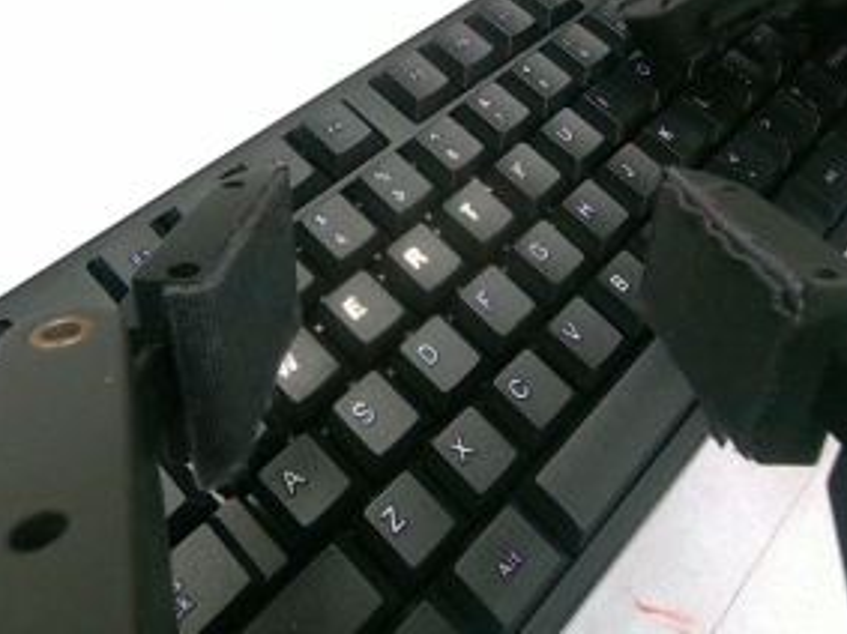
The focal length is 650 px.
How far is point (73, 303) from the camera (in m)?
0.138
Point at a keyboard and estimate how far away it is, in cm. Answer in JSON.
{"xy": [486, 432], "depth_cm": 13.4}
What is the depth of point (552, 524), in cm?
13.0
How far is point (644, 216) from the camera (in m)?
0.169
